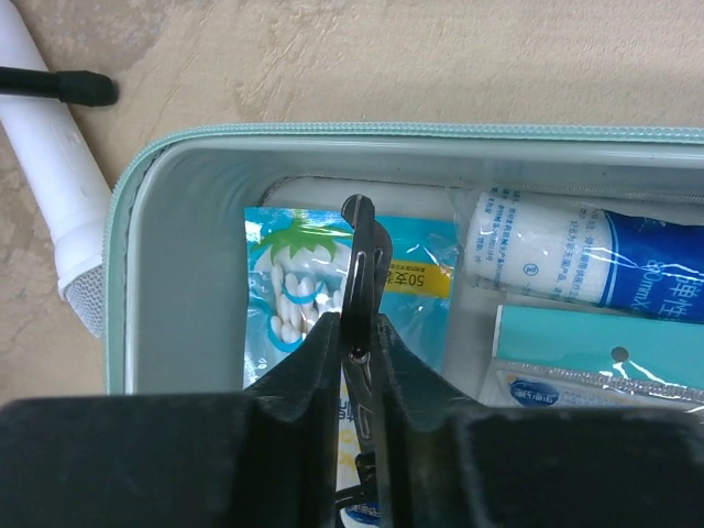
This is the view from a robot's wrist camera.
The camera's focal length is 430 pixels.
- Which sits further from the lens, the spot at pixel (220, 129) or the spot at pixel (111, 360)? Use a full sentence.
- Of the pair the spot at pixel (111, 360) and the spot at pixel (220, 129), the one farther out is the spot at pixel (111, 360).
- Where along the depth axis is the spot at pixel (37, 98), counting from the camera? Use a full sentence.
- The spot at pixel (37, 98) sits 22.8 cm from the camera.
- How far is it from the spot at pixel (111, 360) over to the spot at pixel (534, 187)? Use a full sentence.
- The straight-line distance between the spot at pixel (111, 360) and the spot at pixel (534, 187) is 15.6 cm.
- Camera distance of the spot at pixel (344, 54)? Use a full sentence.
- The depth of the spot at pixel (344, 54) is 19.7 cm.
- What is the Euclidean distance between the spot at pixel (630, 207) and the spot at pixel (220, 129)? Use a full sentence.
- The distance of the spot at pixel (630, 207) from the spot at pixel (220, 129) is about 13.1 cm.
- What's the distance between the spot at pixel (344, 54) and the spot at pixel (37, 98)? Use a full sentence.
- The spot at pixel (344, 54) and the spot at pixel (37, 98) are 16.8 cm apart.
